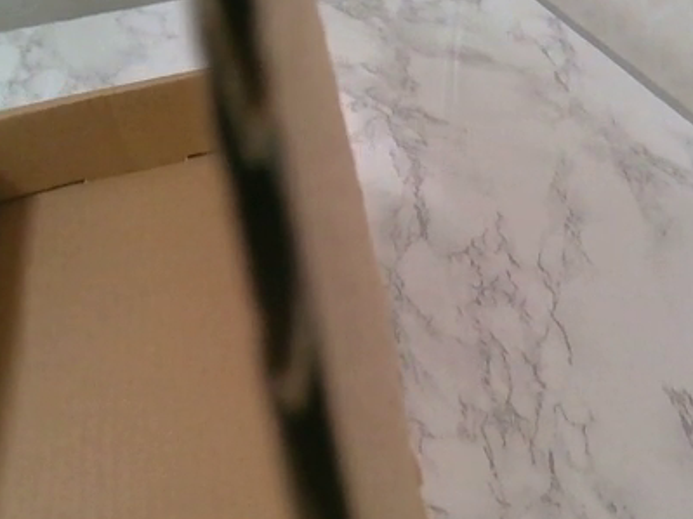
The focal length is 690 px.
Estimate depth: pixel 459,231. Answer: Close to 433 mm.
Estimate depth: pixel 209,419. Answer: Close to 287 mm.
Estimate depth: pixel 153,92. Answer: Close to 358 mm.
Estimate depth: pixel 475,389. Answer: Close to 349 mm.
